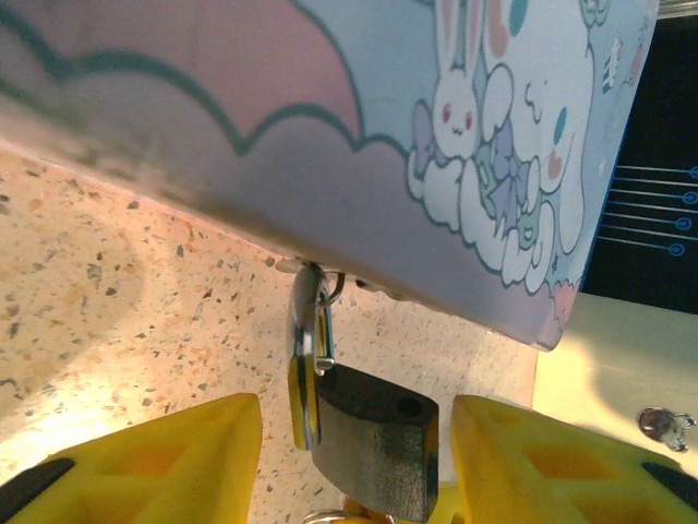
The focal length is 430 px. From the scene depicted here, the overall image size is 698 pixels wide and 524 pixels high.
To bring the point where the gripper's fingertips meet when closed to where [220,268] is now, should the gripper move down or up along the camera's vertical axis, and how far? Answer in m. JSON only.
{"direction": "up", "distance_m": 0.032}

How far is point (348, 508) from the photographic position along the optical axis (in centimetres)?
10.8

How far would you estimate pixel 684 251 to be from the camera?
0.564m

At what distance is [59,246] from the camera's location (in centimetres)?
8.8

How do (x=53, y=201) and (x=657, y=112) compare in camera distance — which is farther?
(x=657, y=112)

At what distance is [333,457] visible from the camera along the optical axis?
0.102 m

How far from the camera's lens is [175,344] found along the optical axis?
11.4cm

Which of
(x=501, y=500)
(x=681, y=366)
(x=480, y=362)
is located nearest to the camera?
(x=501, y=500)

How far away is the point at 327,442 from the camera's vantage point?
10.2cm

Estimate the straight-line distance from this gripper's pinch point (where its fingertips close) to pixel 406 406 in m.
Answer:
0.012

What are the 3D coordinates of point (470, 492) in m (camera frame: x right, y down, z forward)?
(0.023, 0.044, 0.081)

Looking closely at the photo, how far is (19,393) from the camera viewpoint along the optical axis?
3.45 inches

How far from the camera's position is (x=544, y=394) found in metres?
0.458

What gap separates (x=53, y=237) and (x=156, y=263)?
23 millimetres

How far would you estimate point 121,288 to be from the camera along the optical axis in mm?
100

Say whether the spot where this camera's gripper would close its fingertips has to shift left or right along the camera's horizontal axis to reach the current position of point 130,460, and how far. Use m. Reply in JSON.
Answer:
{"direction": "left", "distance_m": 0.037}

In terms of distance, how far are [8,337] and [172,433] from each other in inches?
1.69

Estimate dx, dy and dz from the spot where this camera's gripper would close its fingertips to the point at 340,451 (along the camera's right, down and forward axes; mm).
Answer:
(-3, 10, 6)

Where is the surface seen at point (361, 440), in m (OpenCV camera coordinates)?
(0.003, 0.040, 0.094)

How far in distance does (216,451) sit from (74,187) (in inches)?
2.43

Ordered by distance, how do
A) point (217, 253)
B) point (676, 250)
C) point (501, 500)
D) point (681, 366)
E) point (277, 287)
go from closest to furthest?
point (501, 500)
point (217, 253)
point (277, 287)
point (681, 366)
point (676, 250)

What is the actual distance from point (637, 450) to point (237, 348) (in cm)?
10.3

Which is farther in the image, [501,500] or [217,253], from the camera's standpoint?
[217,253]

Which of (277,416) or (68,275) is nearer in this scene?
(68,275)

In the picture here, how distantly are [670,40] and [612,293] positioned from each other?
385 mm

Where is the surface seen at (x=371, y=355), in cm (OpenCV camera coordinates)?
(1.0, 4.2, 19.1)
